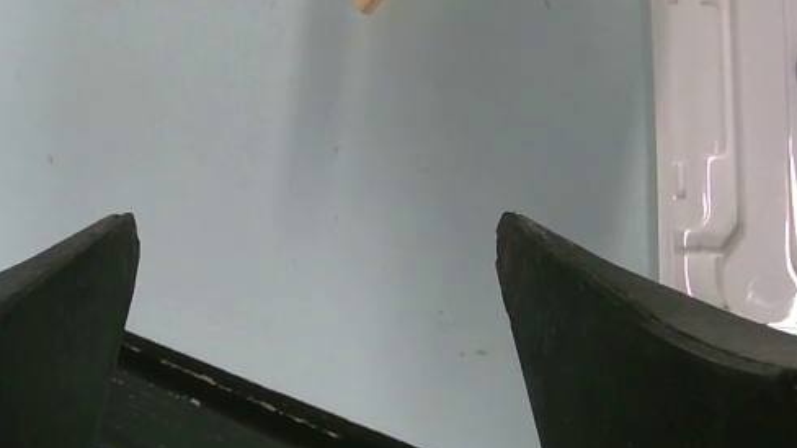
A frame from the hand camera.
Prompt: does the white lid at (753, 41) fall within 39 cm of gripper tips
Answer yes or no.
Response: Yes.

